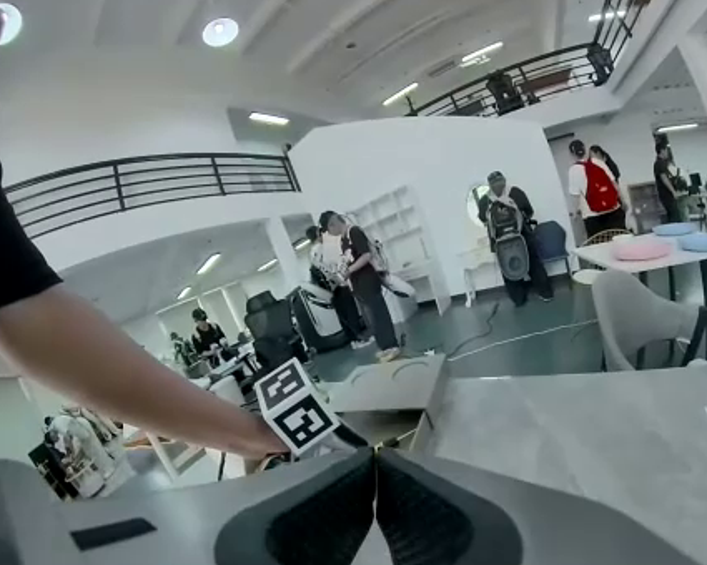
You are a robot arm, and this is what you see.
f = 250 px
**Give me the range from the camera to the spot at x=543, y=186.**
approx. 269.4 centimetres

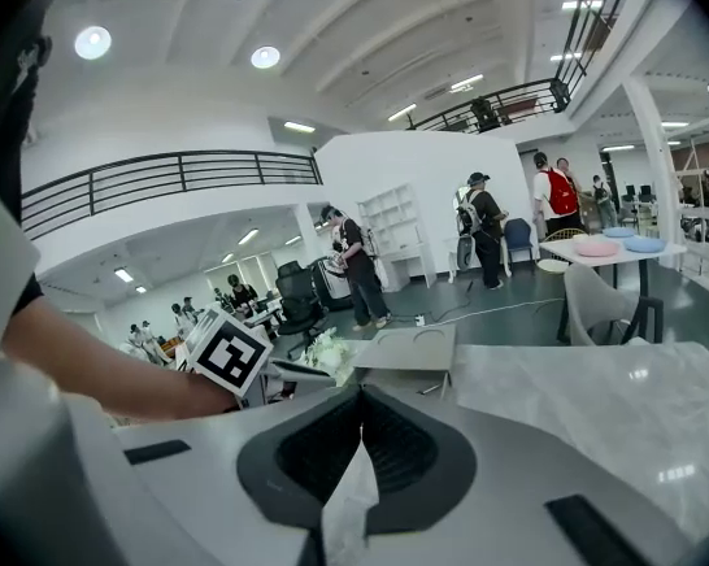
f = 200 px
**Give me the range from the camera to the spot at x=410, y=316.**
approx. 250.2 centimetres

